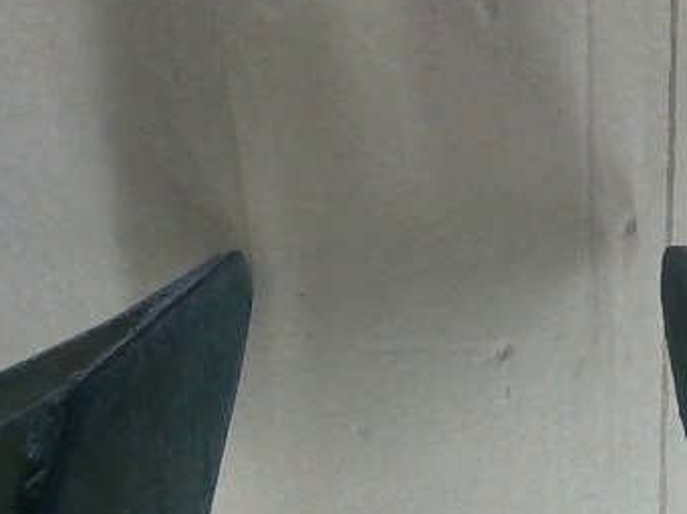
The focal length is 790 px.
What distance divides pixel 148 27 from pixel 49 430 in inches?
3.04

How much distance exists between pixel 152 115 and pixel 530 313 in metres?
0.08

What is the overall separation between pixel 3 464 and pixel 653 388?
0.446ft

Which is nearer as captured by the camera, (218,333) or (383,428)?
(218,333)

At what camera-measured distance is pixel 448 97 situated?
0.14 m

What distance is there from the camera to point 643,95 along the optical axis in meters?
0.14

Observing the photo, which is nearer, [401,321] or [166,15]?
[166,15]

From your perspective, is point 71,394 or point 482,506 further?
point 482,506

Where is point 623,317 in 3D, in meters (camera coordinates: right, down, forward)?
(0.059, 0.013, 0.163)

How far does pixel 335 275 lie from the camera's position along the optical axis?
0.16 meters

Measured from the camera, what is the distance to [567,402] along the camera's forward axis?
0.17m

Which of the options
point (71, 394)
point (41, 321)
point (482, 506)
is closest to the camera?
point (71, 394)

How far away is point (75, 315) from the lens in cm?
15.9

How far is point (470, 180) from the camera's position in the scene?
150mm

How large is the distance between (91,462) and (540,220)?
9.4 centimetres

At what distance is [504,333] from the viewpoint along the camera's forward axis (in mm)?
163

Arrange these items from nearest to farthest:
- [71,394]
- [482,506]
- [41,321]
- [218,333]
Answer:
[71,394]
[218,333]
[41,321]
[482,506]

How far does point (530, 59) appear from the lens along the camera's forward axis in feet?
0.46

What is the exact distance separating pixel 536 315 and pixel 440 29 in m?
0.06

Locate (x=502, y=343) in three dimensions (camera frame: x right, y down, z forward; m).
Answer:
(0.033, 0.018, 0.164)

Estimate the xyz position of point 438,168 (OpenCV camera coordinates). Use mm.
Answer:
(18, -17, 149)

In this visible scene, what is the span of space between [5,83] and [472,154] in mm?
83

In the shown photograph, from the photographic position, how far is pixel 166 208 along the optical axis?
5.93 inches
